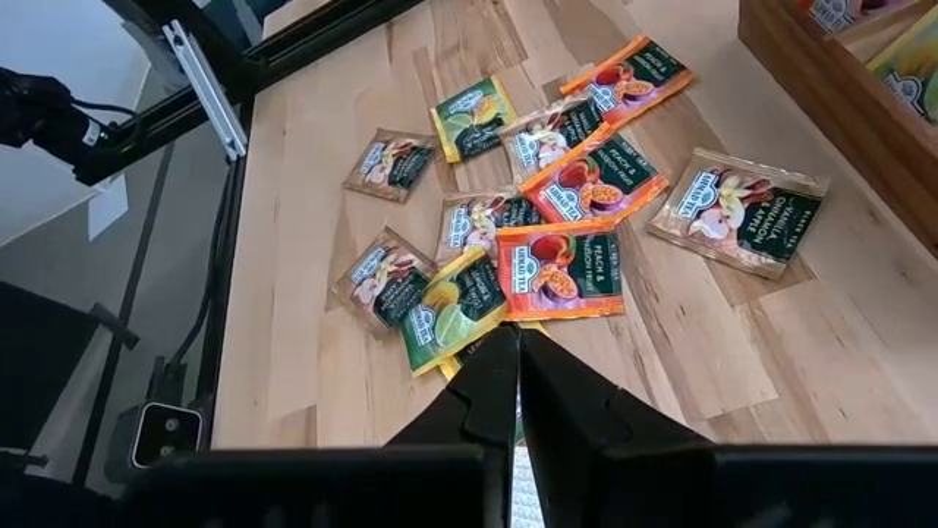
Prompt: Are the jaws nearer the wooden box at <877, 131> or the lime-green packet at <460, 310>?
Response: lime-green packet

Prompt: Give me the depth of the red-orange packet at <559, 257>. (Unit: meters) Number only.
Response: 0.297

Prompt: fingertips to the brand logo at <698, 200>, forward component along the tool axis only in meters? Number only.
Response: 0.182

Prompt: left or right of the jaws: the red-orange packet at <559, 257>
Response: right

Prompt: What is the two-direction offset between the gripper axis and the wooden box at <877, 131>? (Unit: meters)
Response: 0.187 right and 0.036 up

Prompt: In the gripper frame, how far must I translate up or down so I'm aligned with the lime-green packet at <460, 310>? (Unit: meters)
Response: 0.080 down

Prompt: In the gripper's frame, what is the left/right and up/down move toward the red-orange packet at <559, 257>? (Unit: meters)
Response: 0.040 right and 0.045 down

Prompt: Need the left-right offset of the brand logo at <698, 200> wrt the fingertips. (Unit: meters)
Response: 0.121 right

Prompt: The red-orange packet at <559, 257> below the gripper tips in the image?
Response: no

